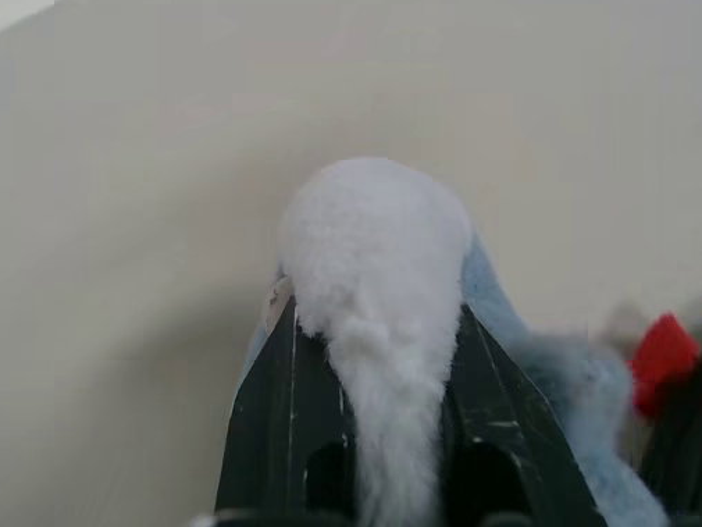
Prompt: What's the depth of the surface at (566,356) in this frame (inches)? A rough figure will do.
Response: 3 in.

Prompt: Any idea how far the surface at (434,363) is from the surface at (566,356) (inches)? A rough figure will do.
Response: 1 in.

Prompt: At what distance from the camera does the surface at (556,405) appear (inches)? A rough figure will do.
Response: 3 in.

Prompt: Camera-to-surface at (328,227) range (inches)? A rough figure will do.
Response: 3 in.

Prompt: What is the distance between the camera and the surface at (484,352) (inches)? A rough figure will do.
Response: 3 in.

